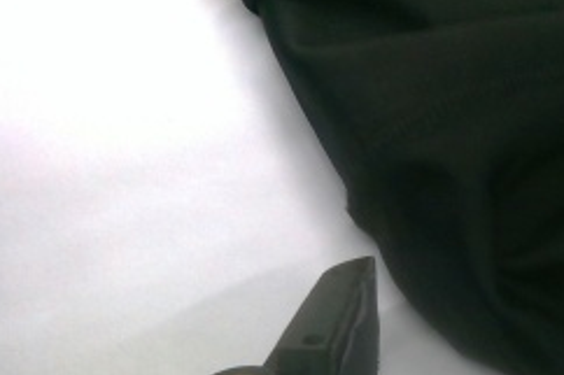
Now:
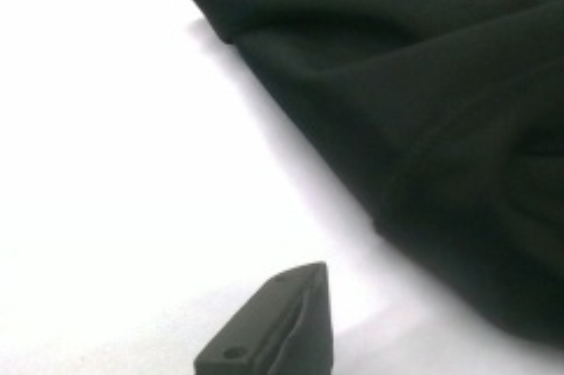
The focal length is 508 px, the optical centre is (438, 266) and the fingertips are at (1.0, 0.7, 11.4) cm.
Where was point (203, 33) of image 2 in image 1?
[219, 3]
